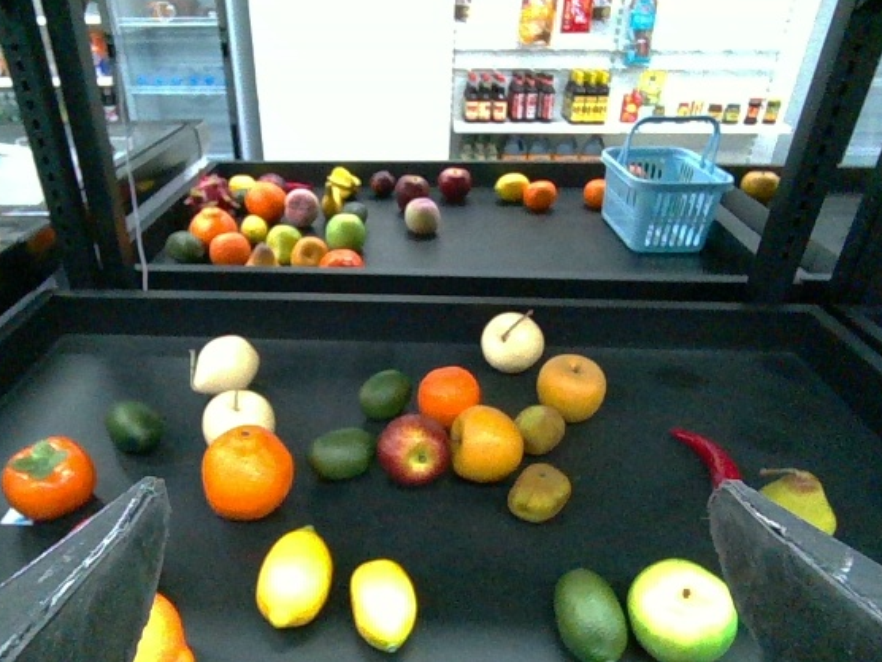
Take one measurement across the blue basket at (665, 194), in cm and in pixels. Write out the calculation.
True size ≈ 28.9 cm
Opposite edges: (605, 184), (733, 184)
Size in the image = 733 - 605 = 128 px
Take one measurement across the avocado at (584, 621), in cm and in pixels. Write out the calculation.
True size ≈ 5.5 cm
Opposite edges: (560, 634), (619, 604)
Size in the image = √((619 - 560)² + (634 - 604)²) = 66 px
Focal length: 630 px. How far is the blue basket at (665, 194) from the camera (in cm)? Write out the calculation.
Distance from the camera = focal length · true size / size in the image = 630 · 28.9 / 128 = 142.2 cm
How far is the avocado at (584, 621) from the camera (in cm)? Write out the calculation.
Distance from the camera = focal length · true size / size in the image = 630 · 5.5 / 66 = 52.5 cm
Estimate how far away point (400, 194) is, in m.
1.64
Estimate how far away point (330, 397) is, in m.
0.86
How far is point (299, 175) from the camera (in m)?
1.90
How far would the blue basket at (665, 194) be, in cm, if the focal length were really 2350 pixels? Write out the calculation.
Distance from the camera = focal length · true size / size in the image = 2350 · 28.9 / 128 = 530.6 cm
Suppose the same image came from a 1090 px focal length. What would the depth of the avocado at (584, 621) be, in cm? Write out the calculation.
Distance from the camera = focal length · true size / size in the image = 1090 · 5.5 / 66 = 90.8 cm
